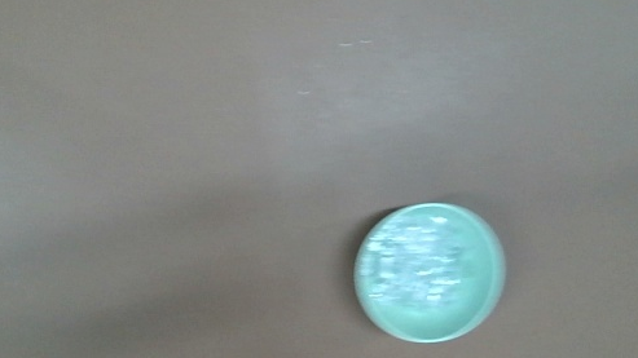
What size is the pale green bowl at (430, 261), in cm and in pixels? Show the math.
True span ≈ 14.2 cm
Edges: (355, 272), (504, 272)
Span in pixels = 504 - 355 = 149 px
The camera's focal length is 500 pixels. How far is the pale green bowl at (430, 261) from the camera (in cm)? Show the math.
Depth = focal length × true span / span in pixels = 500 × 14.2 / 149 = 47.7 cm
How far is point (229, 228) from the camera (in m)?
0.516
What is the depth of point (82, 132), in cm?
50.1
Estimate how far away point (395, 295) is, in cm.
50.3
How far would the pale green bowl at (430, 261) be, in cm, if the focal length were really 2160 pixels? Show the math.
Depth = focal length × true span / span in pixels = 2160 × 14.2 / 149 = 205.9 cm
